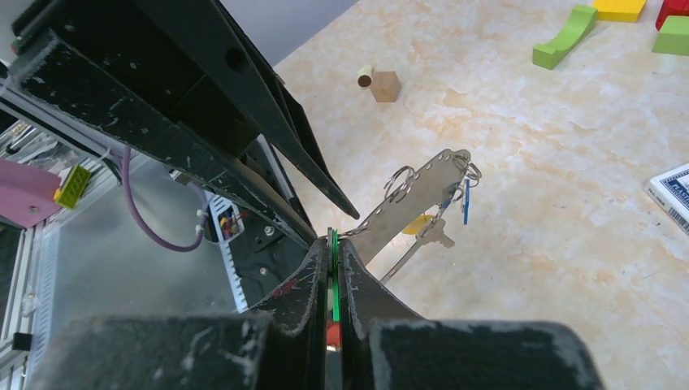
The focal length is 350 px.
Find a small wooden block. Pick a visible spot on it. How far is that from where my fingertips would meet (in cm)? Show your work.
Where the fingertips would meet: pixel (335, 246), depth ≈ 14.9 cm
Small wooden block: pixel (386, 87), depth ≈ 47.4 cm
Ahead = object depth - fingertip depth = 47.4 - 14.9 = 32.5 cm
Right of the fingertips ≈ 6.0 cm
Down from the fingertips ≈ -16.9 cm
Total distance = sqrt(ahead^2 + right^2 + down^2) = sqrt(32.5^2 + 6.0^2 + (-16.9)^2) = 37.1 cm
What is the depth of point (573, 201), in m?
0.336
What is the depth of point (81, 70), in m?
0.112
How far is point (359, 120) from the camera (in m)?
0.504
